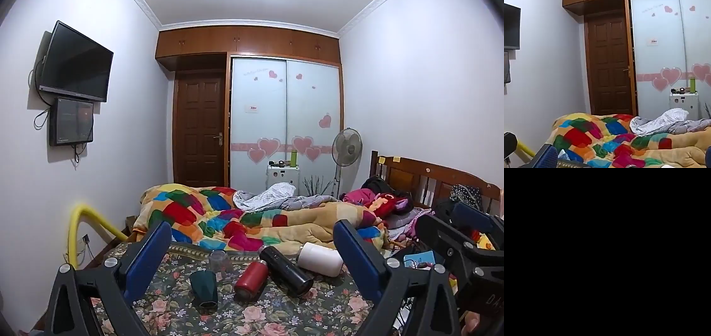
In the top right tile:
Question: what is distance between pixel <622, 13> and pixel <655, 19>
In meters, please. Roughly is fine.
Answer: 0.87 meters

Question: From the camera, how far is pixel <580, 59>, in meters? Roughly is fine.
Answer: 3.18 meters

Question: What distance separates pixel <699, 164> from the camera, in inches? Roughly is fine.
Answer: 28 inches

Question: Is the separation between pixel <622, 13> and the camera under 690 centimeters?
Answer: yep

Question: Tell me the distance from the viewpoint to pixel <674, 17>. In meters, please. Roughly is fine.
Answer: 2.14 meters

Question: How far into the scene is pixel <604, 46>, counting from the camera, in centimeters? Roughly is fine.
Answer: 307 centimeters

